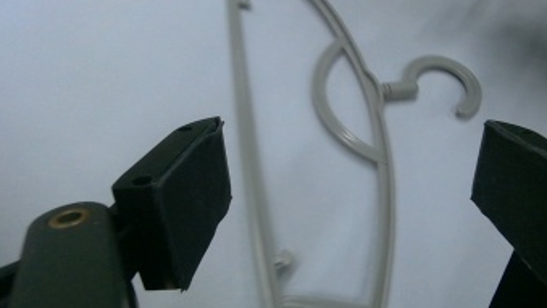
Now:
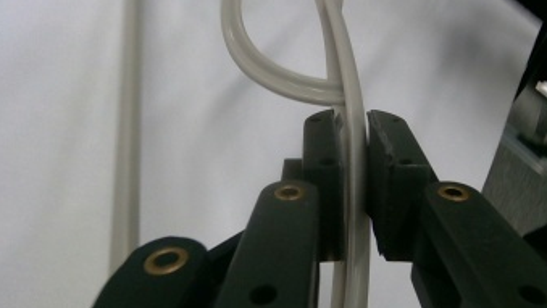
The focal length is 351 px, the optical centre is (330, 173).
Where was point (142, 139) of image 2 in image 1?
[253, 105]
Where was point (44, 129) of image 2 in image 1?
[191, 102]
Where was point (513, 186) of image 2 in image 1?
out of view
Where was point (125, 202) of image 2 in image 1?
[243, 146]
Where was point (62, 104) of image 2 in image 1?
[201, 86]
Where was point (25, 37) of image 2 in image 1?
[179, 48]
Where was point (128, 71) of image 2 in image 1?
[242, 62]
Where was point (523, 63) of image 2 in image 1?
out of view
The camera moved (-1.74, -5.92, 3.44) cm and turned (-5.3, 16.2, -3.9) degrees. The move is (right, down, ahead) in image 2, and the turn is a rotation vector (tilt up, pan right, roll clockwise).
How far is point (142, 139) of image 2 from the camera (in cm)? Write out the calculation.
Same point in image 1: (253, 105)
Lens distortion: small
Corrected for the turn = (253, 105) rotated by (5.3, -16.2, 3.9) degrees = (142, 51)
Parallax in y = 51 - 139 = -88 px
Pixels from centre = 51 - 173 = -122 px
Depth = (focal length · move down - pixels from centre · move ahead) / parallax = (351 · (-5.92) - (-122) · 3.44) / (-88) = (-2077.92 - (-419.68)) / (-88) = -1658.24 / (-88) = 18.8 cm
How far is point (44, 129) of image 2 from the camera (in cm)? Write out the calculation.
Same point in image 1: (191, 102)
Lens distortion: small
Corrected for the turn = (191, 102) rotated by (5.3, -16.2, 3.9) degrees = (59, 36)
Parallax in y = 36 - 129 = -93 px
Pixels from centre = 36 - 173 = -137 px
Depth = (focal length · move down - pixels from centre · move ahead) / parallax = (351 · (-5.92) - (-137) · 3.44) / (-93) = (-2077.92 - (-471.28)) / (-93) = -1606.64 / (-93) = 17.3 cm
